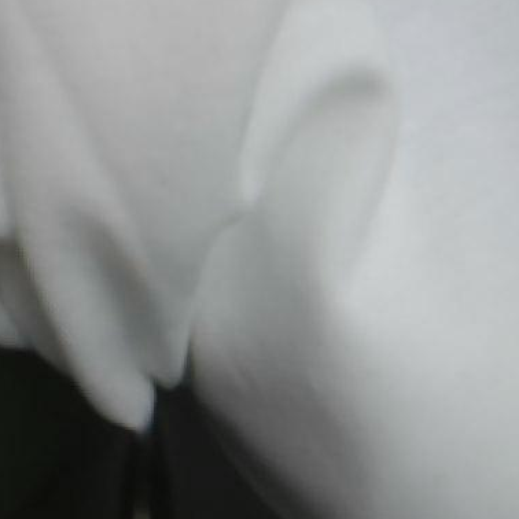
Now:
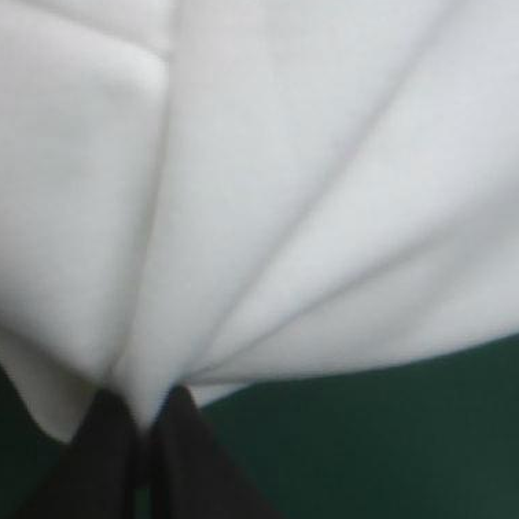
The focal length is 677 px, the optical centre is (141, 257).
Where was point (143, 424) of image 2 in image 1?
on the gripper
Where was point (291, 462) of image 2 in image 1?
out of view
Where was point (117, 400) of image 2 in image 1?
on the gripper
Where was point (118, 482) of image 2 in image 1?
on the gripper
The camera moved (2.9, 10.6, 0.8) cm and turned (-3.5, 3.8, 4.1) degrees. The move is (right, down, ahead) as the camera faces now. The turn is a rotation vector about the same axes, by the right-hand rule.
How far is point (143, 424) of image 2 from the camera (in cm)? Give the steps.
In image 1: it moves with the camera, so can't triangulate
Estimated depth ≈ 10.8 cm
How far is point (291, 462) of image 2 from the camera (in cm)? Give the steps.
In image 1: out of view, so can't triangulate
Estimated depth ≈ 16.9 cm
